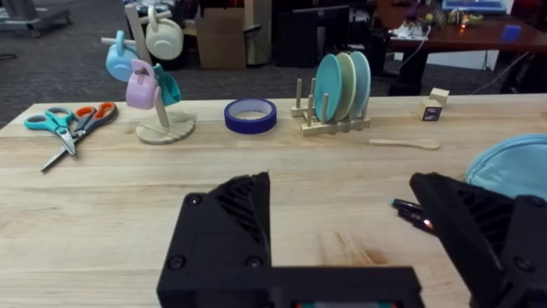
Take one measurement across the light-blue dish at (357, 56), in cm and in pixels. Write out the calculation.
Physical size ≈ 9.9 cm
Opposite edges: (360, 52), (360, 112)
Size in the image = 112 − 52 = 60 px
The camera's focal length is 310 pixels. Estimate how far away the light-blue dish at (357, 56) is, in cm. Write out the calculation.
Distance from the camera = focal length × physical size ÷ size in the image = 310 × 9.9 ÷ 60 = 51.1 cm
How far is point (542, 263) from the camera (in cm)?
10.0
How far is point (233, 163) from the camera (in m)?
0.482
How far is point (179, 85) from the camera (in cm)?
288.5
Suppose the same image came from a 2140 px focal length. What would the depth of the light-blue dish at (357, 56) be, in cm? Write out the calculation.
Distance from the camera = focal length × physical size ÷ size in the image = 2140 × 9.9 ÷ 60 = 353.1 cm
